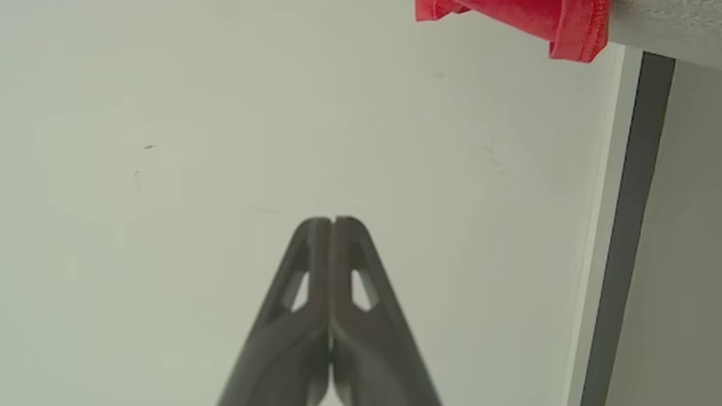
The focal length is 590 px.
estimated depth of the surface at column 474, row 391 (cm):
80.3
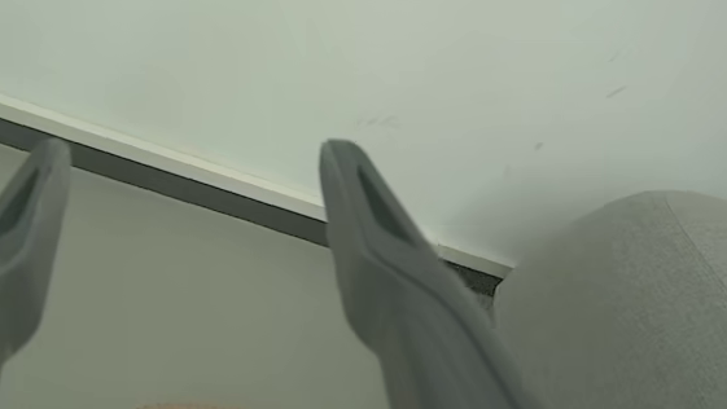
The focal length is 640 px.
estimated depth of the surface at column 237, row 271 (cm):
74.0
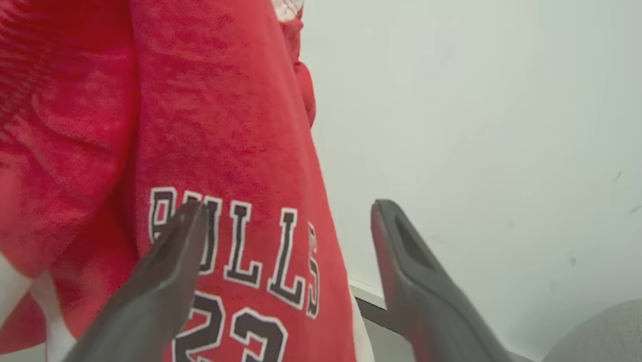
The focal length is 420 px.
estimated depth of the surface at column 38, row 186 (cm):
10.2
